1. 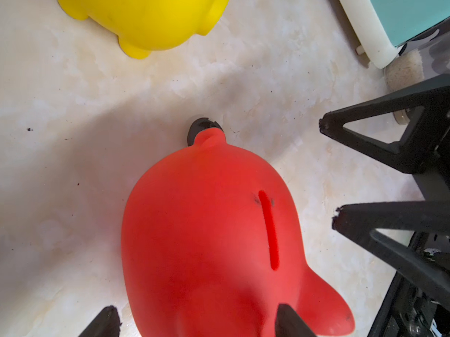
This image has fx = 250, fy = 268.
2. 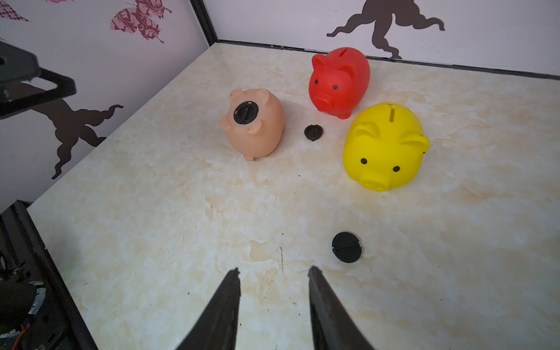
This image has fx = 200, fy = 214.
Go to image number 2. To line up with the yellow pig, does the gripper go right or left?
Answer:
Right
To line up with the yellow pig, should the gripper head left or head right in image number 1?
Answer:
Left
